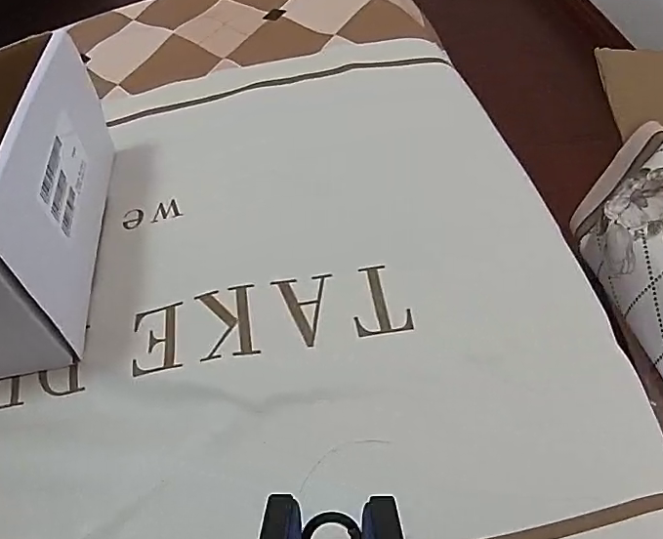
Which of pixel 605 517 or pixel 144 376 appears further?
pixel 144 376

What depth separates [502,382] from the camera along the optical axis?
0.180m

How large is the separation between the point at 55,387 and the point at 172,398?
47 mm

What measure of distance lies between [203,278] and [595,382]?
0.140m

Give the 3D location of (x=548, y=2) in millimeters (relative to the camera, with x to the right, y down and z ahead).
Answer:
(477, -614, 1200)

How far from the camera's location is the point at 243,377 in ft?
0.624

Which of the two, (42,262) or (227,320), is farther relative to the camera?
(227,320)

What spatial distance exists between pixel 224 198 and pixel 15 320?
3.88 inches

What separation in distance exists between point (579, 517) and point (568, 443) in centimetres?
2.3

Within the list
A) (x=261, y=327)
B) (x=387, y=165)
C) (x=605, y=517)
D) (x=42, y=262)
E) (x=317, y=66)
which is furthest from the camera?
(x=317, y=66)

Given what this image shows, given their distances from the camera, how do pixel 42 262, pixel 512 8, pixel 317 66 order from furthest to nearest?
pixel 512 8 > pixel 317 66 > pixel 42 262

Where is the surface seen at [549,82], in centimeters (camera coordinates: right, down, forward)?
(38.9, -34.9, 100.9)

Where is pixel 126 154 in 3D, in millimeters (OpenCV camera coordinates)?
(-96, -56, 270)

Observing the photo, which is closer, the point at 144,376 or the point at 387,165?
the point at 144,376

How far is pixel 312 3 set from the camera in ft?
1.118

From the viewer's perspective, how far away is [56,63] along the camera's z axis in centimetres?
20.7

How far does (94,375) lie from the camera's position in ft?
0.647

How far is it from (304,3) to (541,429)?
0.929ft

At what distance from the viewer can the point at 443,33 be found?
1124 mm

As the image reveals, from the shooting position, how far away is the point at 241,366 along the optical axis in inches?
7.59

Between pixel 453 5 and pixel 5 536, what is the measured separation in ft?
4.214

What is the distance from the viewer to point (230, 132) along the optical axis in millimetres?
269

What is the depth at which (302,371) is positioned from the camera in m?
0.189
